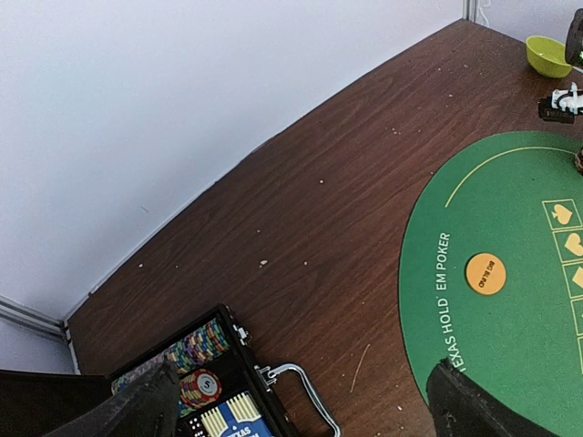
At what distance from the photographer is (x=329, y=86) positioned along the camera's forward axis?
1.658 ft

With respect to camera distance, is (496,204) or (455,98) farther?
(455,98)

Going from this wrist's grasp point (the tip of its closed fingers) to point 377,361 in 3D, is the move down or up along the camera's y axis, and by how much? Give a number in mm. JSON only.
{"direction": "down", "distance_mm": 89}

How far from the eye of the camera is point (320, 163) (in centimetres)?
44.3

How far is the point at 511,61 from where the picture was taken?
0.461 metres

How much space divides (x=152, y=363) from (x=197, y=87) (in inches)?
14.15

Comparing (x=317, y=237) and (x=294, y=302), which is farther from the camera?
(x=317, y=237)

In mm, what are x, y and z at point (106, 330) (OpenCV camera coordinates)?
(-304, 164, 396)

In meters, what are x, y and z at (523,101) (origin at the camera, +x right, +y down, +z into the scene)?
(0.388, -0.217, 0.405)

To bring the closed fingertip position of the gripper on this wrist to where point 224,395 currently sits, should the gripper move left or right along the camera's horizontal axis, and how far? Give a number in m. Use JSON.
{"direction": "left", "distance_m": 0.083}

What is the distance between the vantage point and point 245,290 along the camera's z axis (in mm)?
372

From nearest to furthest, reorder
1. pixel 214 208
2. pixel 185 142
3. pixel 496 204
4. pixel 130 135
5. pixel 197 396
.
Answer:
pixel 197 396, pixel 496 204, pixel 130 135, pixel 185 142, pixel 214 208

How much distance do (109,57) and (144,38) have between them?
4.8 centimetres

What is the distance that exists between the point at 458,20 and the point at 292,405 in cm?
85.9

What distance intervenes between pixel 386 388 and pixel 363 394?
0.99 inches

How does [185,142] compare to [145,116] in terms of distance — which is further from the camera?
[185,142]

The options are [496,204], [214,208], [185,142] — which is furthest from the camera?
[214,208]

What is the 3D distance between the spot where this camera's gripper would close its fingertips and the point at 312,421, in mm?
236

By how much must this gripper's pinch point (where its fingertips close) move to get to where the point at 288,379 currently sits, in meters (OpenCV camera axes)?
(-0.014, 0.113, 0.212)

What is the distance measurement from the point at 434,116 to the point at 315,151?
0.199 metres

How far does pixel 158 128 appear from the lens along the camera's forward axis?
37.9cm

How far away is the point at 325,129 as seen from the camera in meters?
0.475

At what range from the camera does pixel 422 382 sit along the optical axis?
0.267 meters

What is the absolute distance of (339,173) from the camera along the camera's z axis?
42.5cm

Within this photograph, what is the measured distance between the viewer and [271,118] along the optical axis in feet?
1.586

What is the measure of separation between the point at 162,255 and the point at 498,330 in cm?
46.0

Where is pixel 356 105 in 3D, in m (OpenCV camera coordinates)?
(0.096, -0.206, 0.489)
